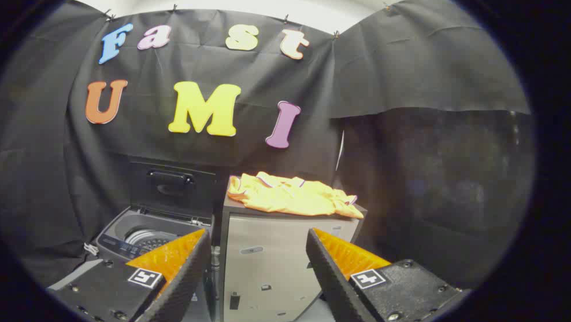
> Depth-wise, the top-loading washing machine at (141,238) or pixel (401,222): which comes first?
the top-loading washing machine at (141,238)
> Quick one: the small grey cabinet at (269,273) or pixel (297,104), which is farther out from the camera?
pixel (297,104)
> The crumpled yellow garment at (292,194) is how far from the camera?
about 19.9 inches
